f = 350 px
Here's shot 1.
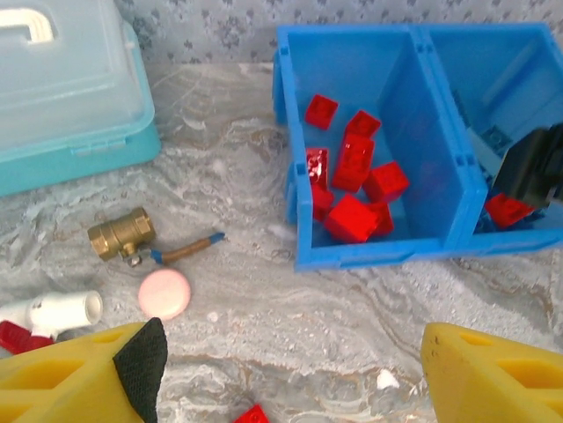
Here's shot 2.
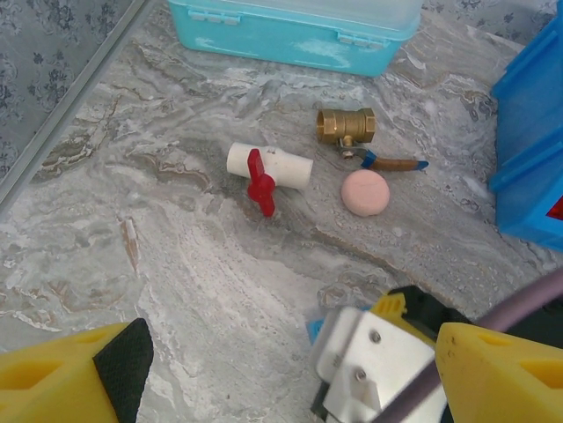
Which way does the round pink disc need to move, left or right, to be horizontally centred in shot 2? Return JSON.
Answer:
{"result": "left"}
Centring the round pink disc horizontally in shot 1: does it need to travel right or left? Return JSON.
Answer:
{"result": "right"}
